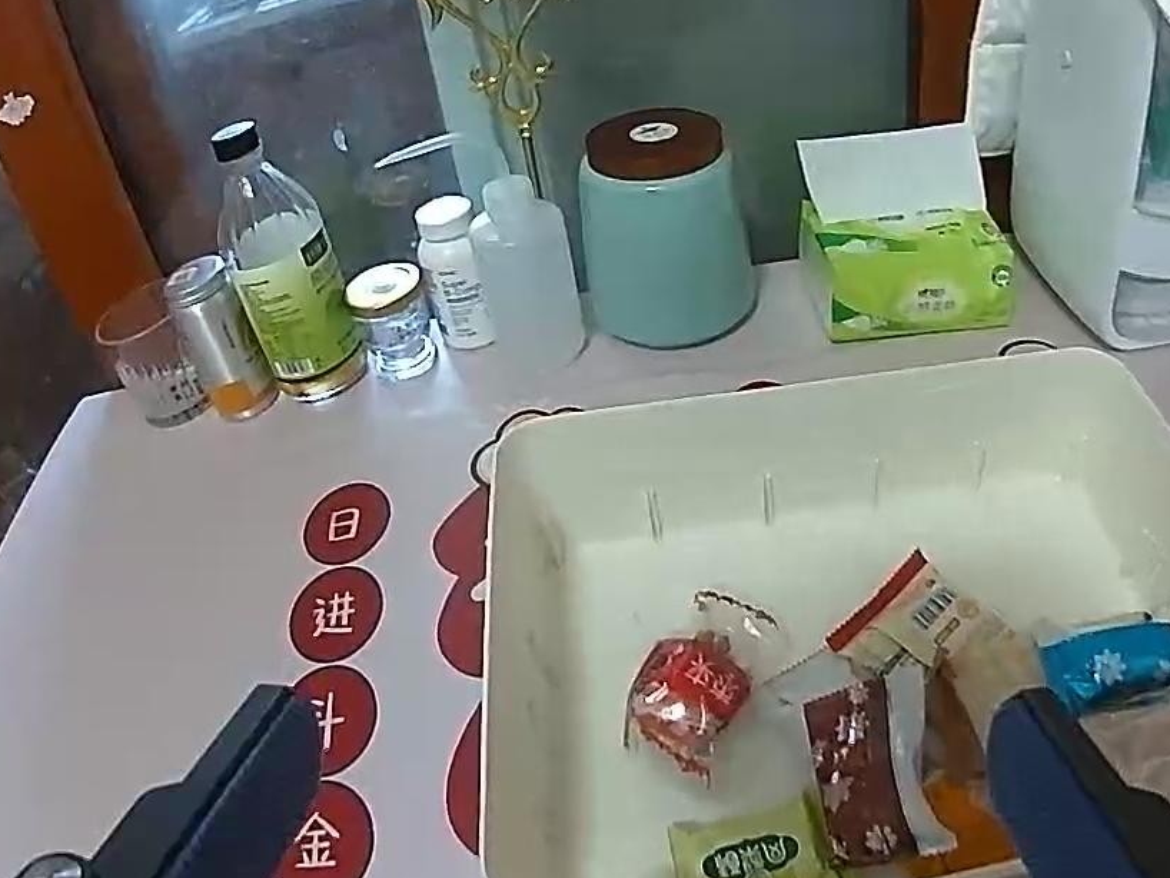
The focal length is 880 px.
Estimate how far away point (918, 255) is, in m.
0.529
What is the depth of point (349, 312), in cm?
57.0
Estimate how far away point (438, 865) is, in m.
0.343
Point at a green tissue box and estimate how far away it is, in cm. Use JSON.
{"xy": [908, 276], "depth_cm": 53.0}
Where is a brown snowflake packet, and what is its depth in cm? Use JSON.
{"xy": [858, 762], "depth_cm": 32.1}
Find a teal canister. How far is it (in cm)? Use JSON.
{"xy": [665, 233], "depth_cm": 52.3}
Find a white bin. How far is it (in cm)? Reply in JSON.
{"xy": [537, 491], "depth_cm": 42.9}
